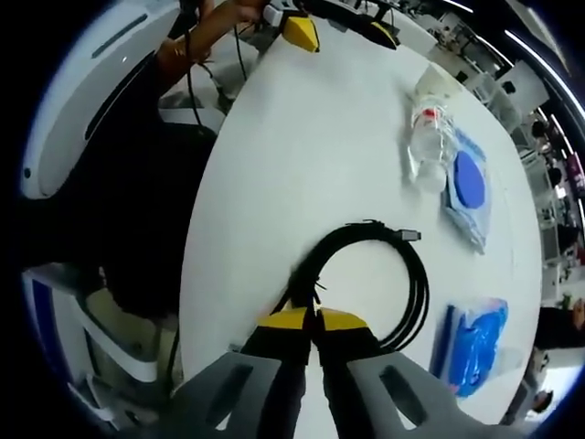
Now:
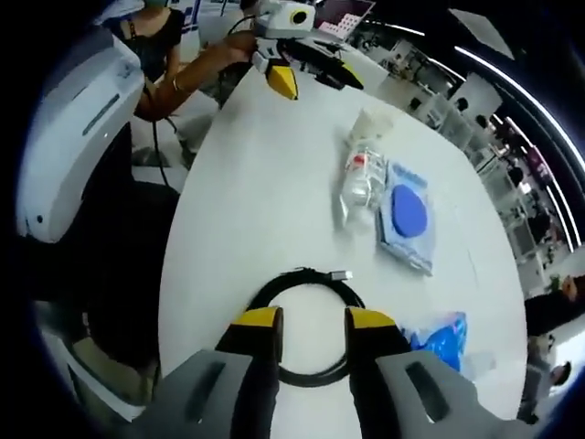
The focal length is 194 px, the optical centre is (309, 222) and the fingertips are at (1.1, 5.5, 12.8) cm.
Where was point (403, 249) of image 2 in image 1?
[466, 219]
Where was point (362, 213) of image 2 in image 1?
[437, 169]
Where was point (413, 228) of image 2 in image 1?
[473, 199]
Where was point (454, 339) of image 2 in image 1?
[497, 328]
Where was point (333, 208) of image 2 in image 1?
[401, 163]
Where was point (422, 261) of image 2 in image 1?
[479, 236]
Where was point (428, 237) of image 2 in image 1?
[485, 212]
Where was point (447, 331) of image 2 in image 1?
[491, 318]
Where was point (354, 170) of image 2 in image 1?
[425, 124]
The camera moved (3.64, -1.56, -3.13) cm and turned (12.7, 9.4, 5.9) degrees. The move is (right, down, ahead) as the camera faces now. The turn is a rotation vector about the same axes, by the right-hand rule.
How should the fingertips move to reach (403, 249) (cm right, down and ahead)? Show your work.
Same point in image 1: (466, 219)
Lens distortion: too large to triangulate
Estimated depth ≈ 24.4 cm
Right of the camera ≈ 12.8 cm
Down from the camera ≈ 3.7 cm
Offset = (right, down, depth) - fingertips = (12.8, 3.7, 24.4) - (1.1, 5.5, 12.8) = (11.7, -1.8, 11.6) cm
Between the fingers? no
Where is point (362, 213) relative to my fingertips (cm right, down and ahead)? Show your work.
Same point in image 1: (437, 169)
Lens distortion: too large to triangulate
Estimated depth ≈ 22.6 cm
Right of the camera = (x - centre x) × depth / focal length = (362 - 309) × 22.6 / 194 = 6.2 cm
Down from the camera = (y - centre y) × depth / focal length = (213 - 222) × 22.6 / 194 = -1.0 cm
Offset = (right, down, depth) - fingertips = (6.2, -1.0, 22.6) - (1.1, 5.5, 12.8) = (5.1, -6.5, 9.8) cm
Between the fingers? no
